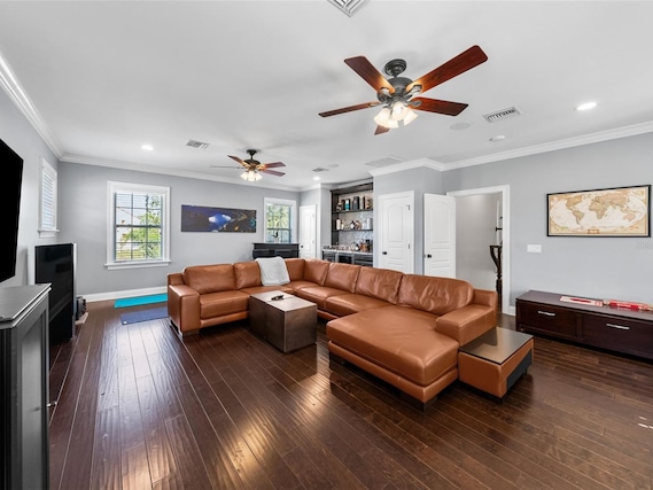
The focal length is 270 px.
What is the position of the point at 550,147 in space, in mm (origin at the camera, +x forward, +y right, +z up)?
(4227, 3246, 1427)

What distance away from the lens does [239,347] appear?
125 inches

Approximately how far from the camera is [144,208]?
558 cm

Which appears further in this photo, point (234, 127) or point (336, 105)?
point (234, 127)

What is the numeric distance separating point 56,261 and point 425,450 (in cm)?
425

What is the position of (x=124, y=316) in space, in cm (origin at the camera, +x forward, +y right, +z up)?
(414, -322, -113)

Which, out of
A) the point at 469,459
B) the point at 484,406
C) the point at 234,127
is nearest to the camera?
the point at 469,459

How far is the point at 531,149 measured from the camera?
14.4 ft

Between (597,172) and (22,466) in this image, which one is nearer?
(22,466)

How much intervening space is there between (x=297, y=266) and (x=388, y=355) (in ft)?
10.7

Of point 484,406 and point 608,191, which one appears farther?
point 608,191

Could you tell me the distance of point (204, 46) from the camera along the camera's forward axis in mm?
2021

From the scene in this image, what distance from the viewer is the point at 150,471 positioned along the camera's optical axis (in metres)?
1.50

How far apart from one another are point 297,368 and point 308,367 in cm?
11

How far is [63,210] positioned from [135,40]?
4.41 meters

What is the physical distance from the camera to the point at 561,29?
78.2 inches

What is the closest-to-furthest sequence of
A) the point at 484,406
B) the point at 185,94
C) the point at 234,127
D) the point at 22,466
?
the point at 22,466 < the point at 484,406 < the point at 185,94 < the point at 234,127

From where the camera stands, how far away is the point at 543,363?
3.01 meters

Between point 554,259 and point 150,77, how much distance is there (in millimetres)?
5549

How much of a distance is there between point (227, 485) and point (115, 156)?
560cm

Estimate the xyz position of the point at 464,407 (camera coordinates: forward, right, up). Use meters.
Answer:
(2.20, 1.06, -1.27)

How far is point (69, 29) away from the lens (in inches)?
71.0

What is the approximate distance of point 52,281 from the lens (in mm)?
3001
